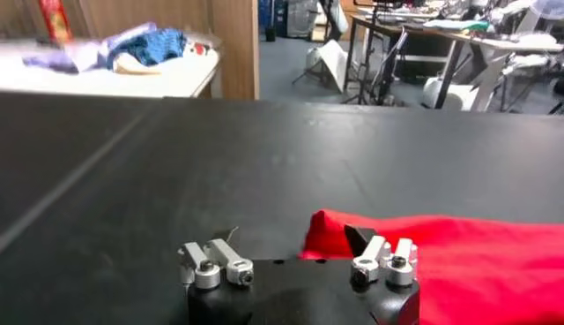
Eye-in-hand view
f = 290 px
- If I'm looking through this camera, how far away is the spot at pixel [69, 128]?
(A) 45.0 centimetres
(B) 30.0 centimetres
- A
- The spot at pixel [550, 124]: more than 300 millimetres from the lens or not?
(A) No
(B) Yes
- B
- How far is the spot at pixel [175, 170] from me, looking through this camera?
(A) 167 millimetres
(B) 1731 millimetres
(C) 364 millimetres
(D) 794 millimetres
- C
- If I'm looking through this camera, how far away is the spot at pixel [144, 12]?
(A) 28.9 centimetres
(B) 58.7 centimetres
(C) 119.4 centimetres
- C
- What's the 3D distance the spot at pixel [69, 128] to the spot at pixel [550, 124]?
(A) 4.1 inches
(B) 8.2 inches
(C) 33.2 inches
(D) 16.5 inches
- C
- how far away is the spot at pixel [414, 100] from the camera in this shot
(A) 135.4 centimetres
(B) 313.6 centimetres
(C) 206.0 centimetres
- B
